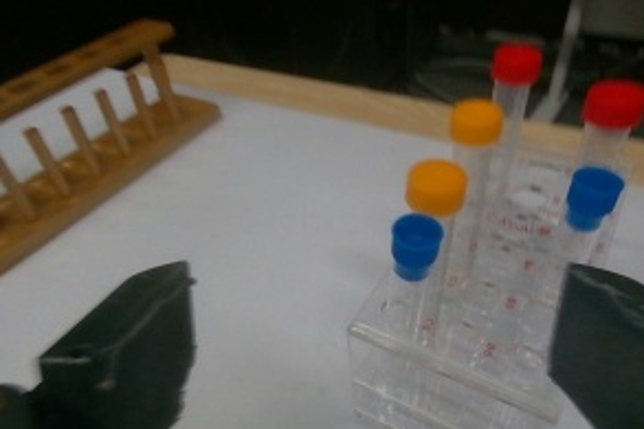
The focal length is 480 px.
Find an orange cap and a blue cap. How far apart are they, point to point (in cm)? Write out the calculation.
Orange cap: at (436, 185), depth ~ 16.4 cm
Blue cap: at (416, 227), depth ~ 16.7 cm
Gap across the image ~ 1.5 cm
Depth gap = 16.7 - 16.4 = 0.3 cm
Total distance = sqrt(gap across the image**2 + depth gap**2) = sqrt(1.5**2 + 0.3**2) = 1.5 cm
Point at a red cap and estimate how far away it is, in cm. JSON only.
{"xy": [618, 95], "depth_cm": 18.2}
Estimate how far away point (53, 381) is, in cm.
6.1
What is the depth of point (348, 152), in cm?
40.0
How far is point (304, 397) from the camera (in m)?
0.247
